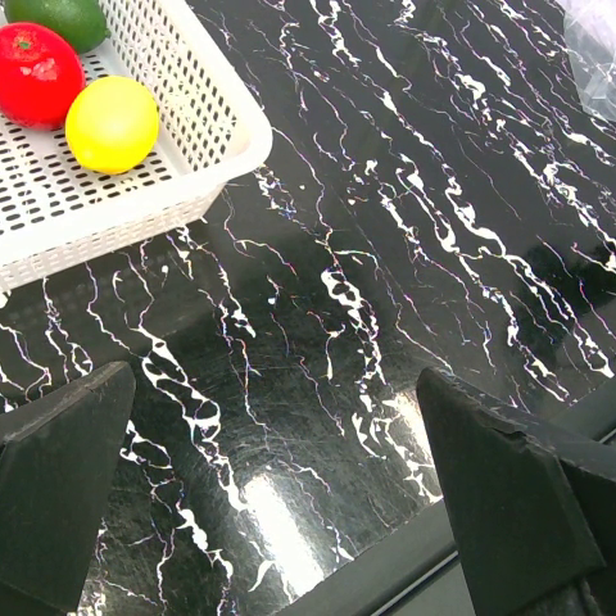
**Question:** If the gripper's lateral error is its position minus the yellow fruit at <113, 122>'s, with leftward positive in the camera view, is that error negative or positive?
**Answer:** negative

**Question:** If a hook dragged the yellow fruit at <113, 122> horizontally until it lined up with the picture's centre, would it move right or left?
**Answer:** right

**Question:** If the goal is to get the green fruit at <78, 19> farther from the photo's vertical midline, should I tap its left or right side?
**Answer:** right

**Question:** A vertical line starts at the photo's centre and slides sideways. To reach a side edge without ever crossing the green fruit at <78, 19>, which way should it slide, right or left?
**Answer:** right

